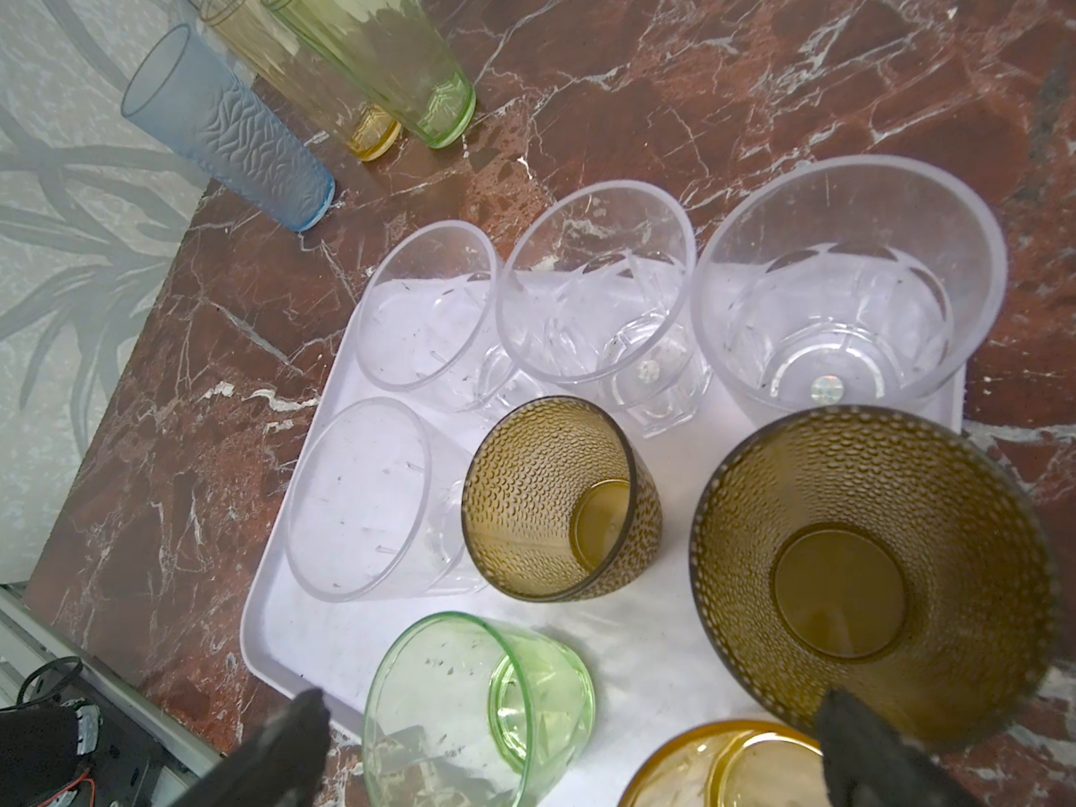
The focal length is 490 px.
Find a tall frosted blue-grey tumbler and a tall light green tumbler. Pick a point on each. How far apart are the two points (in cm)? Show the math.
Tall frosted blue-grey tumbler: pixel (190, 103), depth ≈ 37.2 cm
Tall light green tumbler: pixel (375, 33), depth ≈ 33.7 cm
Difference across the image ≈ 15.5 cm
Depth difference = 37.2 - 33.7 = 3.5 cm
Total distance = √(difference across the image² + depth difference²) = √(15.5² + 3.5²) = 15.9 cm
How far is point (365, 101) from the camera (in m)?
0.421
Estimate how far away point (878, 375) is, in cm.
21.4
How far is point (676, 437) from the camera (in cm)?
25.1
